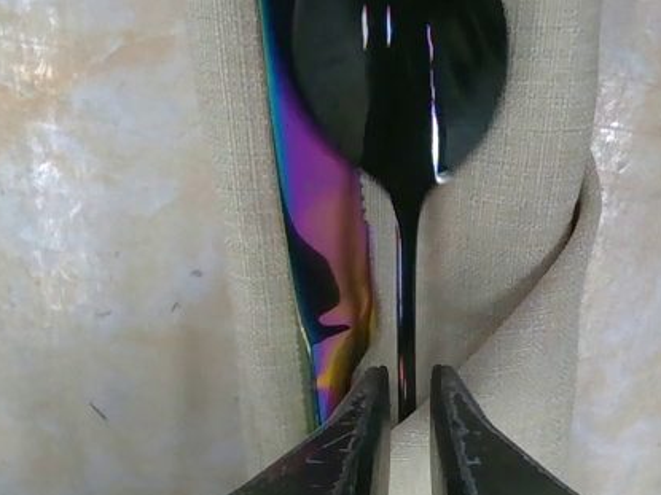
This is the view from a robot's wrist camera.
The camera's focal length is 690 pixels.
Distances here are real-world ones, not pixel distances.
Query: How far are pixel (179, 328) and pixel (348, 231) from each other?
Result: About 6.2 centimeters.
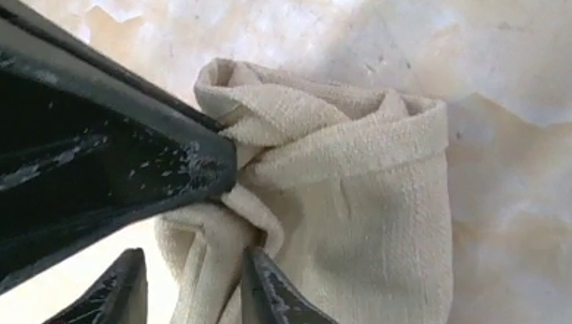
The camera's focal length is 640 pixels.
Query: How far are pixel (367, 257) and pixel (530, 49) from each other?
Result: About 6.3 centimeters.
